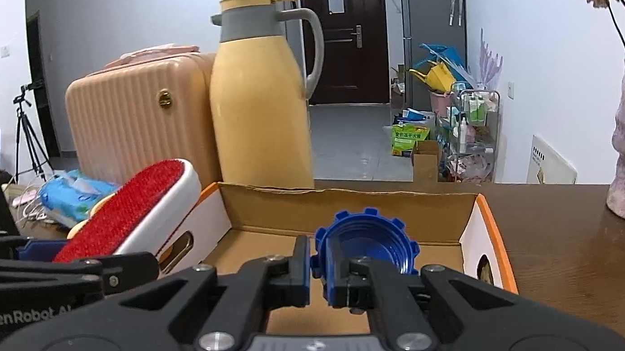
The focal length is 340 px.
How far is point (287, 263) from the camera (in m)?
0.106
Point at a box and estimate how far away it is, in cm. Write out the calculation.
Location: (427, 151)
Endpoints: (411, 161), (440, 161)
Apparent size = 440 - 411 = 29 px
Physical size ≈ 18.4 cm
Depth = focal length · physical size / apparent size = 340 · 18.4 / 29 = 215.7 cm
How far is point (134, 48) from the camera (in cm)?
276.5
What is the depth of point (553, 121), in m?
1.071
